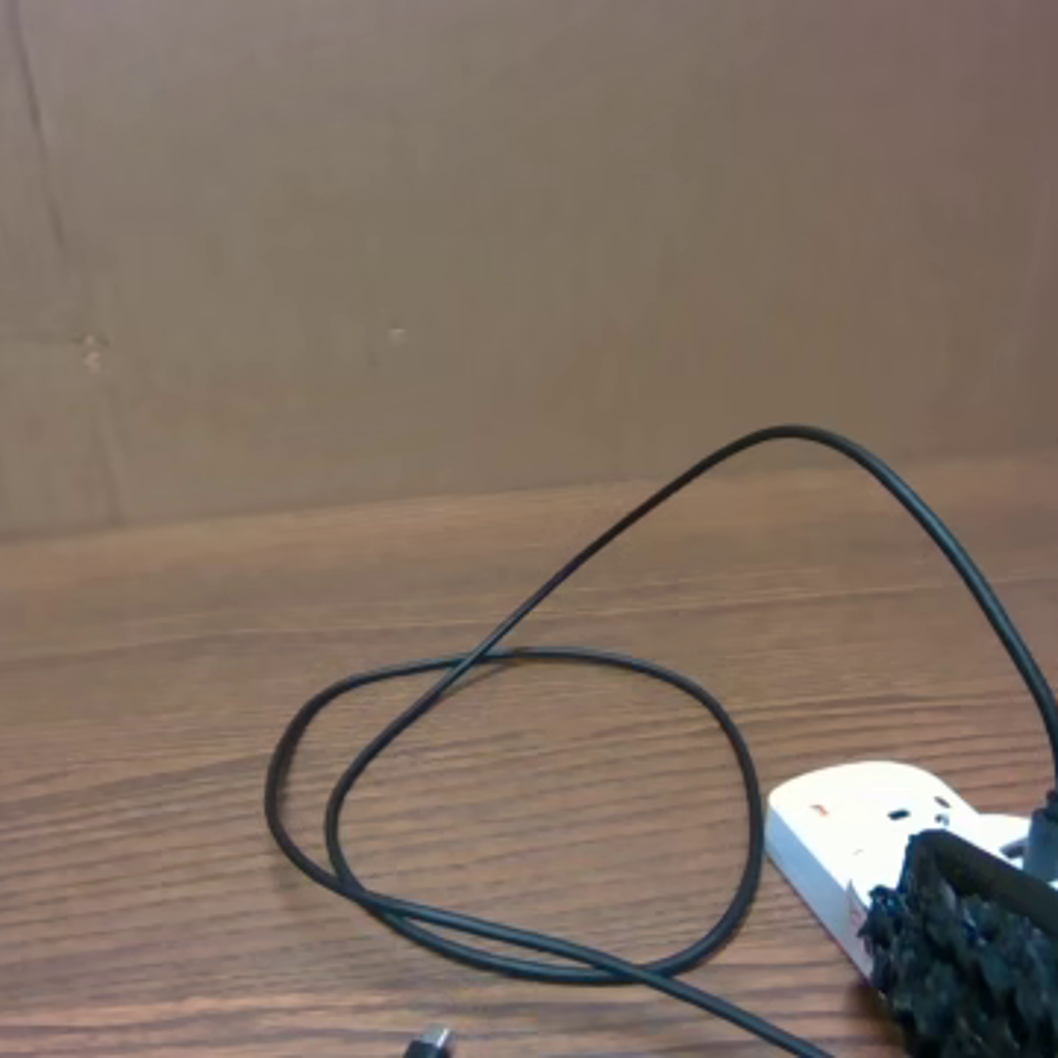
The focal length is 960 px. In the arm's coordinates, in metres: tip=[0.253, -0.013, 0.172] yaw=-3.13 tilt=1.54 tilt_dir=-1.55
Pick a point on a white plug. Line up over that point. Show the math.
White plug: at (844, 812)
Spot straight below the gripper: below the image
Offset right in the image ~ 0.124 m
Offset up in the image ~ 0.174 m
Image right, in the arm's axes = (cos(yaw), sin(yaw)) = (cos(-3.13), sin(-3.13)) = (-1.000, -0.012)
Image up, in the arm's axes = (-sin(yaw), cos(yaw)) = (0.012, -1.000)
Move = offset right * image right + offset up * image up = 0.124 * (-1.000, -0.012) + 0.174 * (0.012, -1.000) = (-0.122, -0.175) m
New position = tip + move = (0.253, -0.013) + (-0.122, -0.175) = (0.131, -0.188) m
Distance to move = sqrt((-0.122)**2 + (-0.175)**2) = 0.213 m
Already lined up (within 0.02 m)? 0.213 >= 0.02, so no
